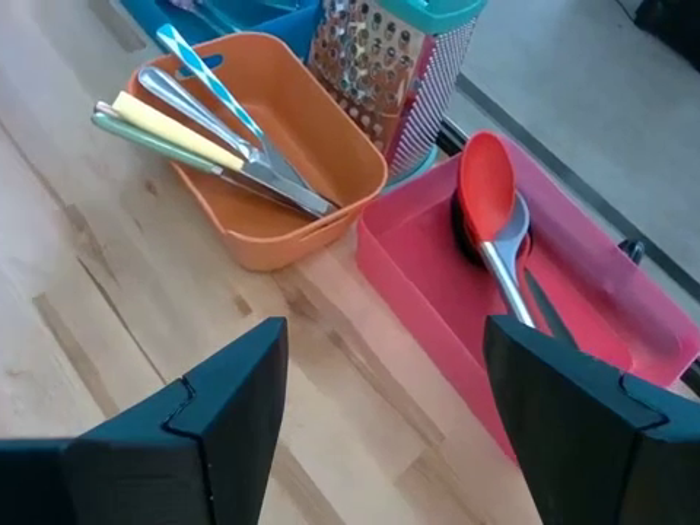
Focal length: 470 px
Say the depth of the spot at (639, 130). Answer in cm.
196.1cm
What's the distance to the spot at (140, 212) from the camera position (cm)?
41.9cm
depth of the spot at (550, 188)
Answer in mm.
439mm
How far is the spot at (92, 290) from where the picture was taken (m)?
0.378m
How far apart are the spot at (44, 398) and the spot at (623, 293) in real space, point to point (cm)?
48.3cm
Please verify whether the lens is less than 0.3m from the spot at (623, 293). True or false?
false
